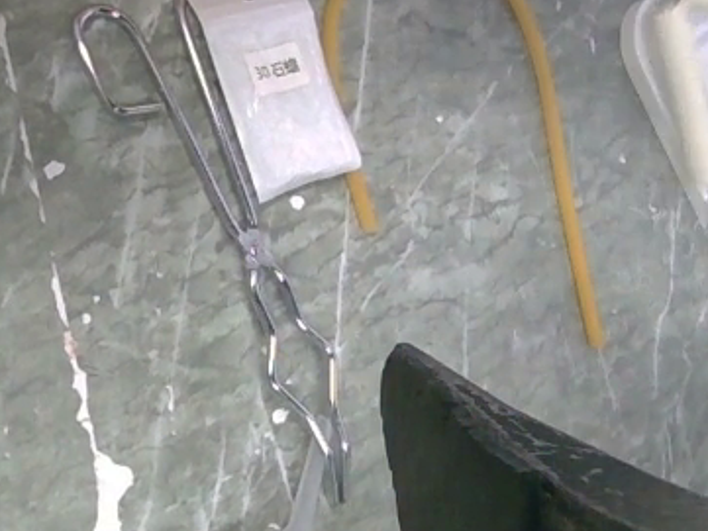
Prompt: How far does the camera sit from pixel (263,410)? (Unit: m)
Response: Approximately 0.363 m.

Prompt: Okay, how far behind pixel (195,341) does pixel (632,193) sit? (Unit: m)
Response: I'd say 0.172 m.

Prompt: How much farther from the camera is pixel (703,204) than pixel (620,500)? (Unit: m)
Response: 0.457 m more distance.

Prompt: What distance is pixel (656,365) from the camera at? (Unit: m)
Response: 0.516 m from the camera.

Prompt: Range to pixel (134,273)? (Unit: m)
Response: 0.334 m or so.

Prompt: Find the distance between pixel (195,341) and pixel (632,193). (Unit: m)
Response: They're about 0.290 m apart.

